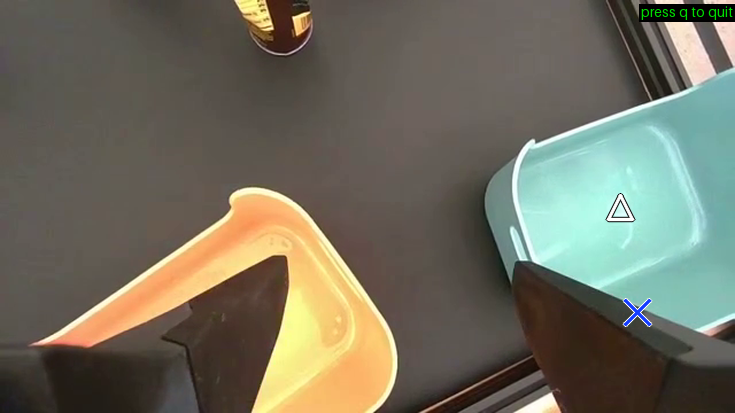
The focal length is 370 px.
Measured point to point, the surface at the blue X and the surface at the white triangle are 11 in apart.
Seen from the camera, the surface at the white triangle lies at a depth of 12 in.
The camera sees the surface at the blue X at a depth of 3 in.
